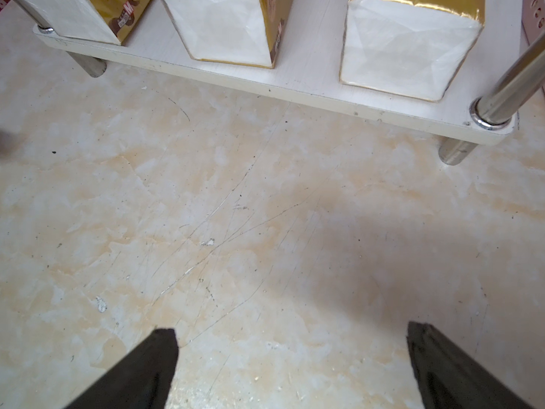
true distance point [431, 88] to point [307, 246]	6.5in
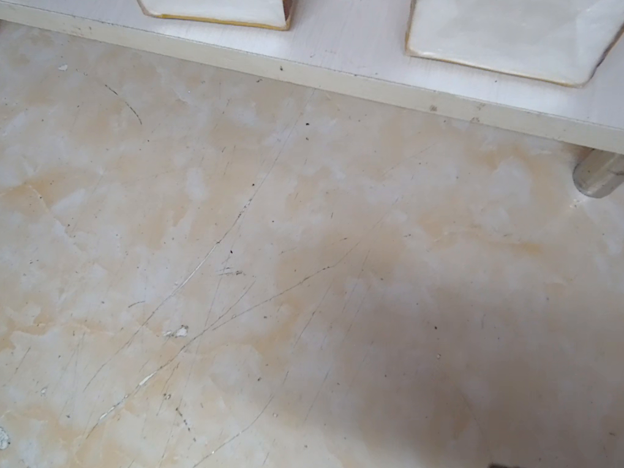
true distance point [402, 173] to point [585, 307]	5.0in
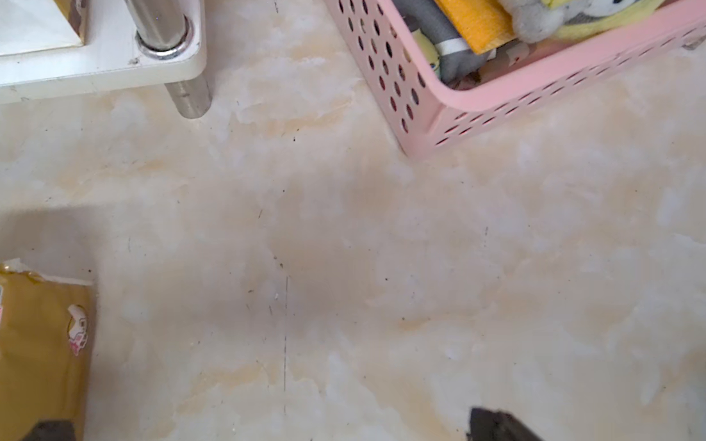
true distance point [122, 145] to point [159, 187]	1.6in
